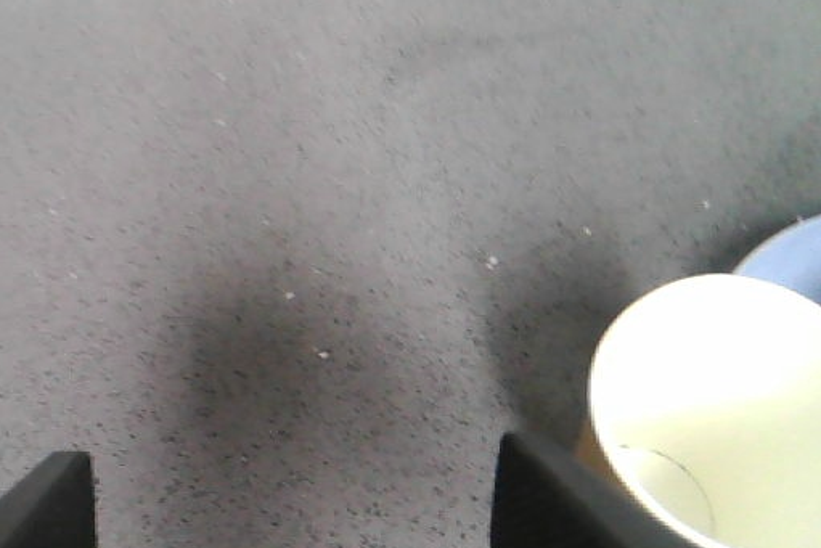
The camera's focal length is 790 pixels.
To grasp the cup near column 706, row 375, the jaws have to slide right.
The forward offset of the cup near column 706, row 375 from the gripper's fingertips along the tool axis is 16 cm.
